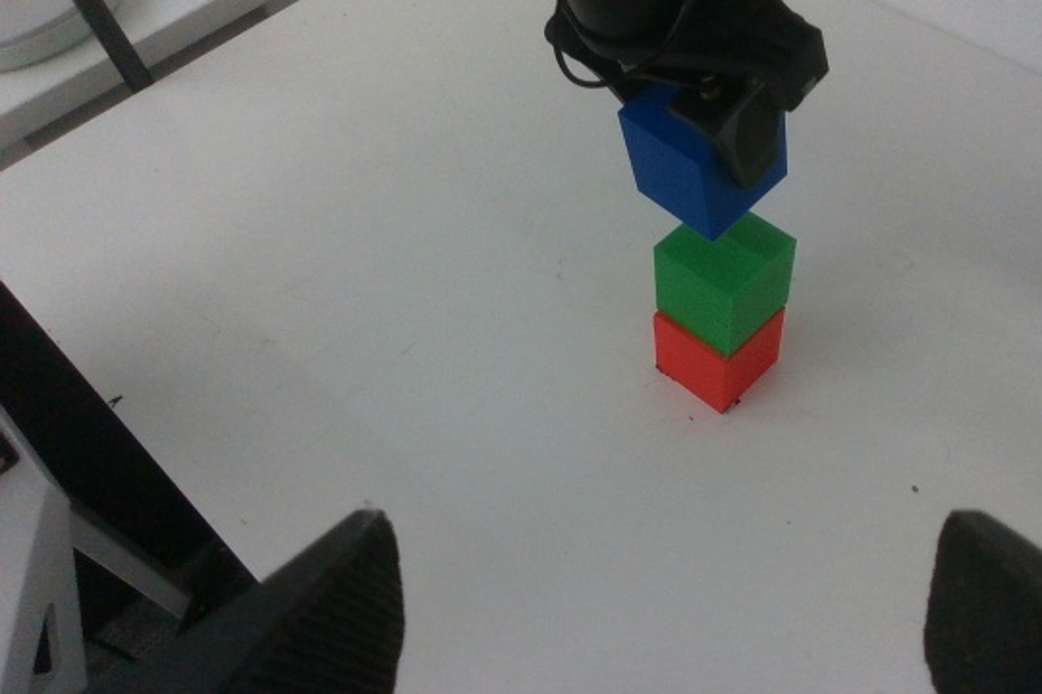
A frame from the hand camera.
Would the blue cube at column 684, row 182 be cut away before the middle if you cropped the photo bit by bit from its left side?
No

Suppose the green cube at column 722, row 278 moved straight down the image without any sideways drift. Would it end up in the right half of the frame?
Yes

